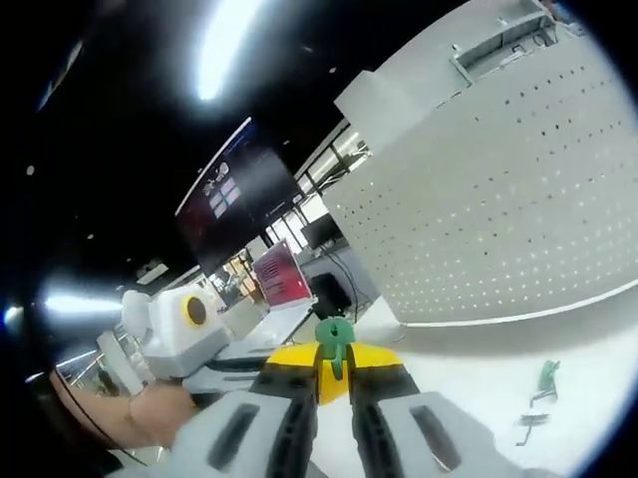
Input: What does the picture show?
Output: A tilted wrist-camera view shows a gripper holding a small green object over a white surface, with a perforated white panel, screens and a laptop beyond.
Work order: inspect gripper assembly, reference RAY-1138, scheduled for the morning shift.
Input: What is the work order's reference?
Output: The work order's reference is RAY-1138.
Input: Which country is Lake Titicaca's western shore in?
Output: Peru
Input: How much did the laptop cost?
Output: The photo doesn't show what the laptop cost, so I can't tell.
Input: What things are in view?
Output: Gripper jaws, small green objects, a white perforated panel, screens, a laptop and a robot arm
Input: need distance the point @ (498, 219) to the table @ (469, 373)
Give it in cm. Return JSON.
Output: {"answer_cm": 24.6}
